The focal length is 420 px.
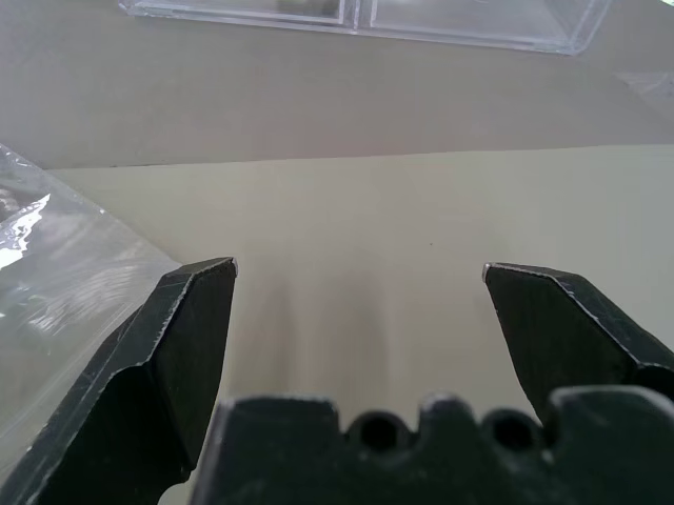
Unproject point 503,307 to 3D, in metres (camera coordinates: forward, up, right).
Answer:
(0.095, -0.013, 0.040)

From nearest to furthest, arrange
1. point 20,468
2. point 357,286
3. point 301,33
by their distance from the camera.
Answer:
point 20,468
point 357,286
point 301,33

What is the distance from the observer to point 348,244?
0.508ft

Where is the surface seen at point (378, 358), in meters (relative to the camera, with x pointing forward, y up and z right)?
(0.128, -0.033, 0.014)

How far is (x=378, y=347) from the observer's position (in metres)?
0.130

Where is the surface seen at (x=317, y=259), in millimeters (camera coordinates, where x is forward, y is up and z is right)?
(149, -3, -5)

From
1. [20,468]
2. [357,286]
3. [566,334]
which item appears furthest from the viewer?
[357,286]

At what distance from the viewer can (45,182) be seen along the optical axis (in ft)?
0.506

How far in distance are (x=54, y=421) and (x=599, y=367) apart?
0.080 m

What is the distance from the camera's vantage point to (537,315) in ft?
0.264

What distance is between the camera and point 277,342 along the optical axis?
0.129 metres

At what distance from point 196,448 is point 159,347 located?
0.070 ft

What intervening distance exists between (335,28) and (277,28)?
3.2 cm

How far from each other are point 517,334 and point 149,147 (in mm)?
161

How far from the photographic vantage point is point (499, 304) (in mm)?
97

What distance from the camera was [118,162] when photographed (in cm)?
16.8

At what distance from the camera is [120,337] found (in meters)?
0.062

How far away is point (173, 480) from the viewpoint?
6.6cm

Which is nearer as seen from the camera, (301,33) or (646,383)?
(646,383)

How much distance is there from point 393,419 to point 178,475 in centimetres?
3.7

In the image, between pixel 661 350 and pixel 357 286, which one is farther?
pixel 357 286

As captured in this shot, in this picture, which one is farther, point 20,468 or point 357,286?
point 357,286
